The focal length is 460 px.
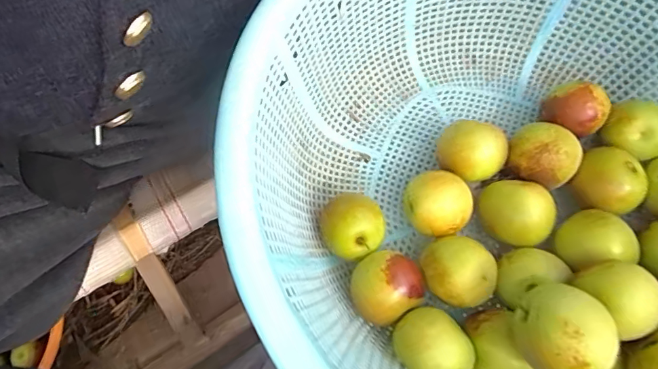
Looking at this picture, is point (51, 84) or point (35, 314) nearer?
point (51, 84)

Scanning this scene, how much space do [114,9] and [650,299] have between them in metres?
0.243

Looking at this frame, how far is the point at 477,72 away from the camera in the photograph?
292 mm

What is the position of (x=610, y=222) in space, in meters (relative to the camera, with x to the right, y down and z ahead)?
(0.130, 0.017, 0.231)

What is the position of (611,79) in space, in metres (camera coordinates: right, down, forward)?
(0.162, -0.062, 0.282)

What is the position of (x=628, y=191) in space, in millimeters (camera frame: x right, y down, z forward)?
(144, 2, 240)

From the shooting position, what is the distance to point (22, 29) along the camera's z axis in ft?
0.487

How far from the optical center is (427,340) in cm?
20.6

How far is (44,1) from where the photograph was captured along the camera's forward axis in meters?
0.149

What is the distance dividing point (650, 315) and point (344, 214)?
0.419ft

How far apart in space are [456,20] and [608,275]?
0.528ft

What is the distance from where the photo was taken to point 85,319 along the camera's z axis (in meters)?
0.619

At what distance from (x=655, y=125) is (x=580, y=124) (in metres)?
0.032

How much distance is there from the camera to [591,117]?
0.253 m

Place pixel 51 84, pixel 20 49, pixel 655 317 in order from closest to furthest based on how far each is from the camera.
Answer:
1. pixel 20 49
2. pixel 51 84
3. pixel 655 317

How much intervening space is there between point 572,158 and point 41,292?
370mm

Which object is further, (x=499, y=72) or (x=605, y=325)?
(x=499, y=72)

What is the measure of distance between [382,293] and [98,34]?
16.7 centimetres

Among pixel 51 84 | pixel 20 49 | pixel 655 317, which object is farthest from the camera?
pixel 655 317

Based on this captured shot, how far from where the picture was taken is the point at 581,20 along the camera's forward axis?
0.273 meters

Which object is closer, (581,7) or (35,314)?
(581,7)

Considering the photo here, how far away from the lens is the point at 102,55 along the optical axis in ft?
0.606

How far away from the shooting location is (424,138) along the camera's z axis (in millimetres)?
276
